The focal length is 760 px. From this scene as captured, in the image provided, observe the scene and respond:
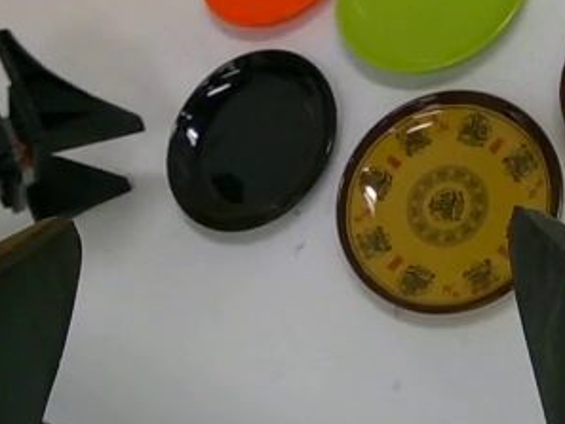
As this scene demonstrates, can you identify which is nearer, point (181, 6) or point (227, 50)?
point (227, 50)

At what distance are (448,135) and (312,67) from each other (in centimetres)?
12.1

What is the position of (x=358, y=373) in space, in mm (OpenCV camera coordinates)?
(49, 102, 491)

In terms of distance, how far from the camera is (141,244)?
615 millimetres

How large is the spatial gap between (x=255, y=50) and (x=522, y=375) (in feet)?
1.094

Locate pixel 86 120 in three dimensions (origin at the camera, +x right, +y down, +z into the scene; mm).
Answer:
(-139, -66, 538)

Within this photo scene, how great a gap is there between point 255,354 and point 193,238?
11.0 cm

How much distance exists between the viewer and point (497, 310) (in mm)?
458

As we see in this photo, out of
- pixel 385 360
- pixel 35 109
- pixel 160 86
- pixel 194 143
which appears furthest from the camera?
pixel 160 86

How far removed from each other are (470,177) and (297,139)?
0.451 feet

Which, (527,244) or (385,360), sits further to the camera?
(385,360)

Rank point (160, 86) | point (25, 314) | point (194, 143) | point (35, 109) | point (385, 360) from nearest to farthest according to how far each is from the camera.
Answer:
point (25, 314), point (385, 360), point (35, 109), point (194, 143), point (160, 86)

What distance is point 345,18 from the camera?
0.567 meters

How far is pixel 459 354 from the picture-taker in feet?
1.515

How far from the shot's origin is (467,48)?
516 millimetres

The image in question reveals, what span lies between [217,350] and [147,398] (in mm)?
66

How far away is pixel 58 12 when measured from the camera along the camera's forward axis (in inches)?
30.38

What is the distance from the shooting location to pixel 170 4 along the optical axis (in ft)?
2.267

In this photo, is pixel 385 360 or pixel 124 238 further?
pixel 124 238

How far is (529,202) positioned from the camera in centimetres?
46.4

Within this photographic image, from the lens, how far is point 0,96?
566mm

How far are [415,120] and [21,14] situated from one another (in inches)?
19.42

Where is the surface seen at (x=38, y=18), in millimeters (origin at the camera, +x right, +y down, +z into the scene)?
(-256, -205, 786)
